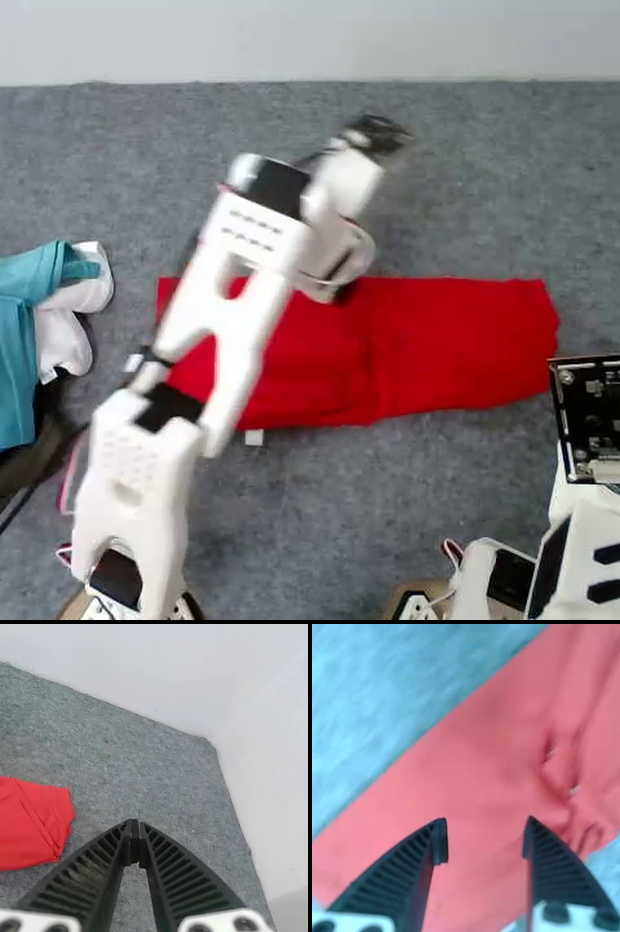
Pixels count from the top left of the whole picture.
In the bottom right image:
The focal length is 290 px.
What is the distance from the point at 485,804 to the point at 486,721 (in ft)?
0.183

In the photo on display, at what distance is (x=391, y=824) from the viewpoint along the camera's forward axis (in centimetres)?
20.5

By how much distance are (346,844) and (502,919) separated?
0.435ft

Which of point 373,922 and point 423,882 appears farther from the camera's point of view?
point 423,882

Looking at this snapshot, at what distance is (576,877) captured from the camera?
0.084 meters

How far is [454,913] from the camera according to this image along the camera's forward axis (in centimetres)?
23.5

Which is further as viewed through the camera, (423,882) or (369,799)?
(369,799)

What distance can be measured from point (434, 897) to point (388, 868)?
0.484 feet

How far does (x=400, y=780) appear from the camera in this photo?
0.645ft

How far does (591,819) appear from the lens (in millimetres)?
201

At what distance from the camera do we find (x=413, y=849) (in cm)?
10.9

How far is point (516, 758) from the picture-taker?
0.192 m

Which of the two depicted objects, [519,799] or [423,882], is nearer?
[423,882]

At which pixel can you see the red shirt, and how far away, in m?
(516, 766), 0.193 m

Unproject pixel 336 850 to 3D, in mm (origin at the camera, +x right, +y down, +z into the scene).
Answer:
(-96, 53, 214)

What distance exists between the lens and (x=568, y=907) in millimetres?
74

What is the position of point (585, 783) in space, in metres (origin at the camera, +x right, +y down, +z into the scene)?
(0.079, 0.004, 0.196)

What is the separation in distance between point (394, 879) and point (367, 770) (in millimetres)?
127
